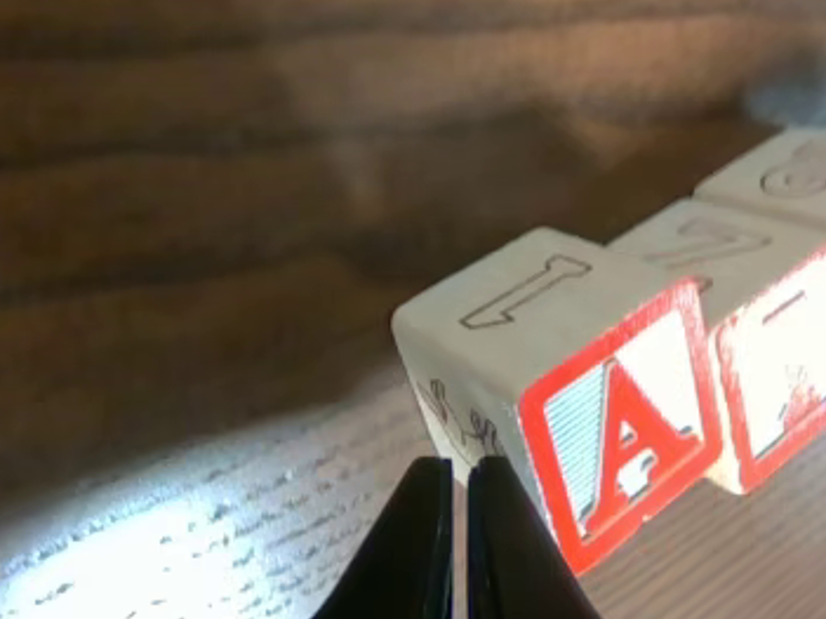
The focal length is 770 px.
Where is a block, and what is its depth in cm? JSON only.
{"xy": [551, 342], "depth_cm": 9.0}
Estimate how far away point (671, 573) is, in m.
0.16
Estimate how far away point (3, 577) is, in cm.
8.8
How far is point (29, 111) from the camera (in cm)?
8.0
